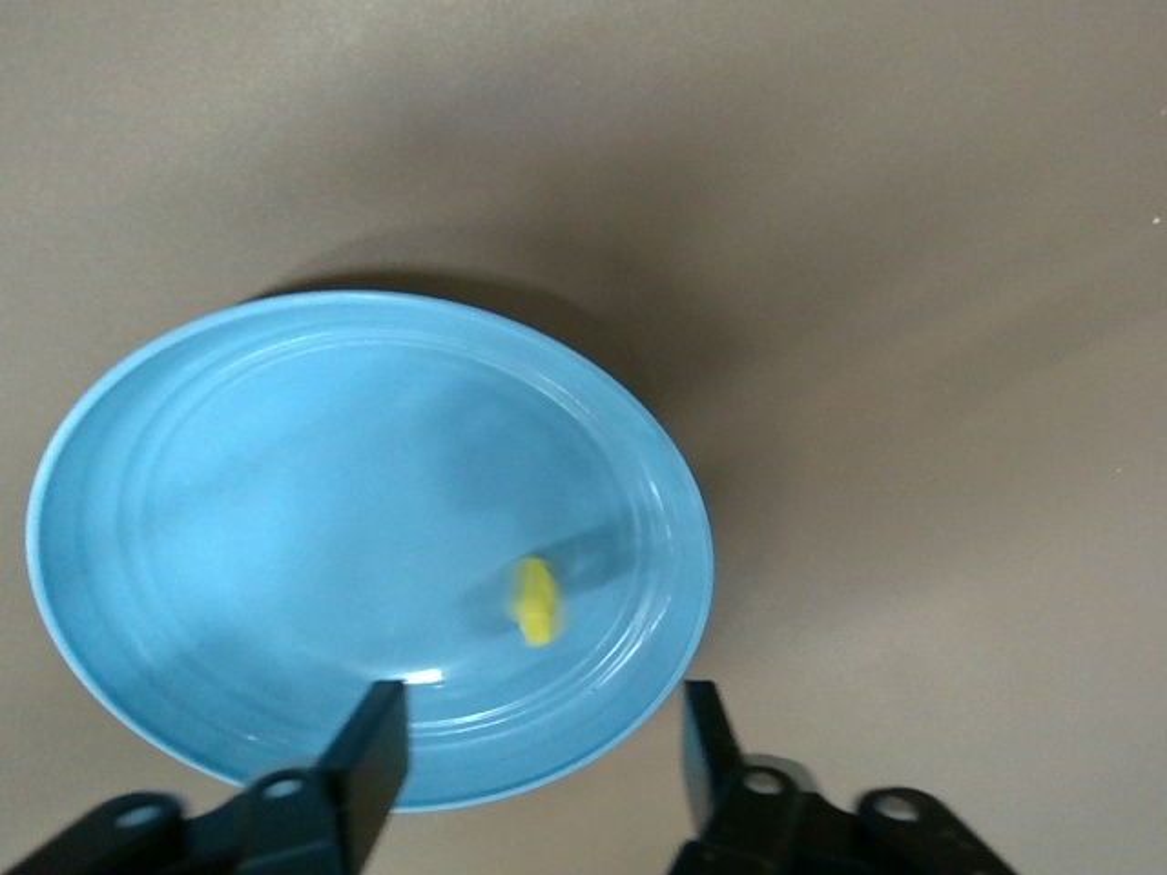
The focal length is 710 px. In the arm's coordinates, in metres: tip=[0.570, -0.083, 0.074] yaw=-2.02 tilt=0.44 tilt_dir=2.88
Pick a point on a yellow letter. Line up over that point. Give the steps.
Yellow letter: pixel (537, 602)
Going straight down, the gripper lands at: (534, 521)
Offset right in the image ≈ -0.001 m
Offset up in the image ≈ -0.027 m
Image right, in the arm's axes = (cos(yaw), sin(yaw)) = (cos(-2.02), sin(-2.02)) = (-0.434, -0.901)
Image up, in the arm's axes = (-sin(yaw), cos(yaw)) = (0.901, -0.434)
Move = offset right × image right + offset up × image up = -0.001 × (-0.434, -0.901) + (-0.027) × (0.901, -0.434) = (-0.024, 0.013) m
Goal = tip + move = (0.570, -0.083) + (-0.024, 0.013) = (0.546, -0.070) m
Length of the move = √((-0.024)² + 0.013²) = 0.027 m
Lined up before the move (within 0.02 m)? 0.027 ≥ 0.02, so no
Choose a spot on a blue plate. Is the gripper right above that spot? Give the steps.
Blue plate: pixel (219, 493)
Going straight down, the gripper lands at: (534, 521)
Offset right in the image ≈ -0.094 m
Offset up in the image ≈ 0.019 m
Image right, in the arm's axes = (cos(yaw), sin(yaw)) = (cos(-2.02), sin(-2.02)) = (-0.434, -0.901)
Image up, in the arm's axes = (-sin(yaw), cos(yaw)) = (0.901, -0.434)
Move = offset right × image right + offset up × image up = -0.094 × (-0.434, -0.901) + 0.019 × (0.901, -0.434) = (0.058, 0.076) m
Goal = tip + move = (0.570, -0.083) + (0.058, 0.076) = (0.628, -0.007) m
Length of the move = √(0.058² + 0.076²) = 0.096 m
Lined up (within 0.02 m)? 0.096 ≥ 0.02, so no
